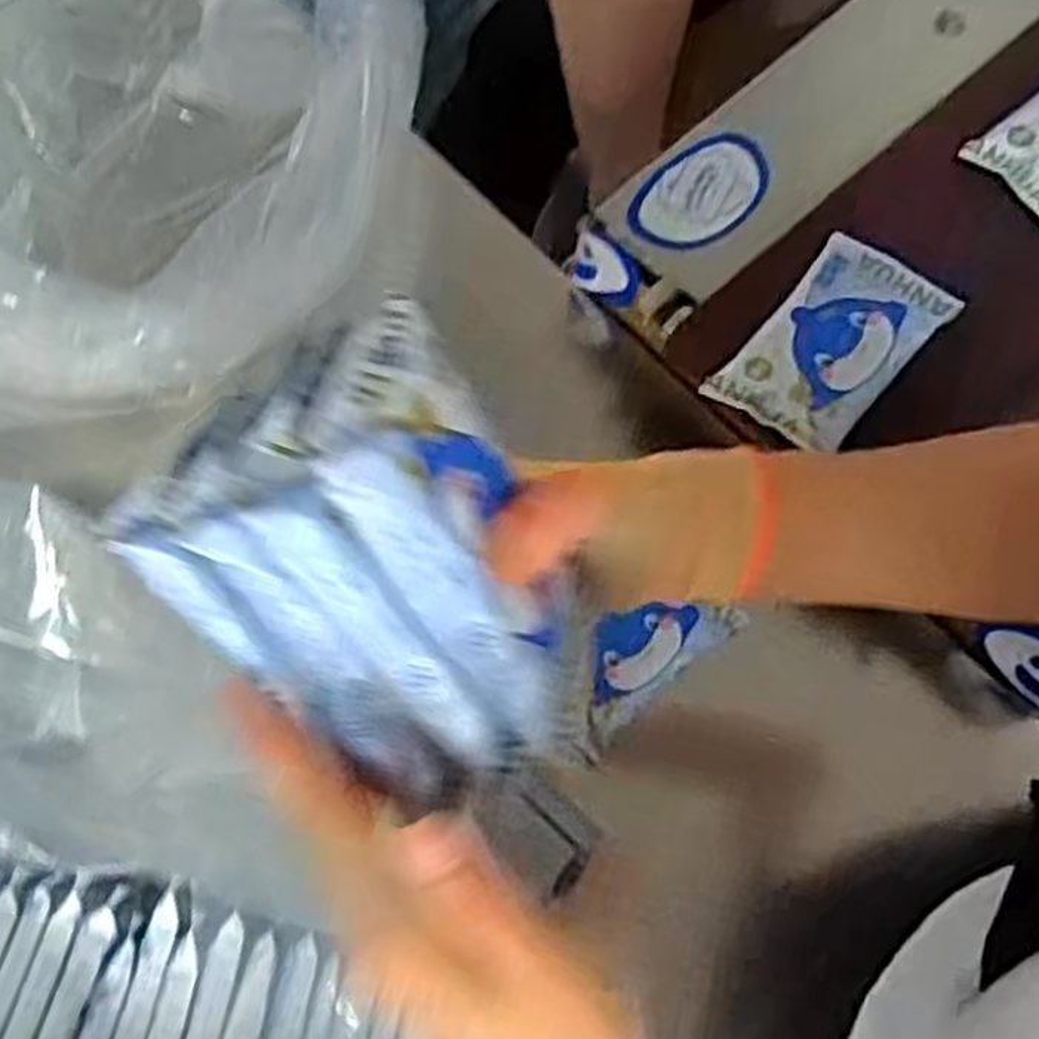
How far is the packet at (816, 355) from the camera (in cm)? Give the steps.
Edges: (904, 263), (762, 428)
Real size: about 13.1 cm
Size in the image = sqrt((904 - 762)^2 + (428 - 263)^2) = 218 px
Focal length: about 1000 px
Depth = focal length * real size / size in the image = 1000 * 13.1 / 218 = 60.1 cm
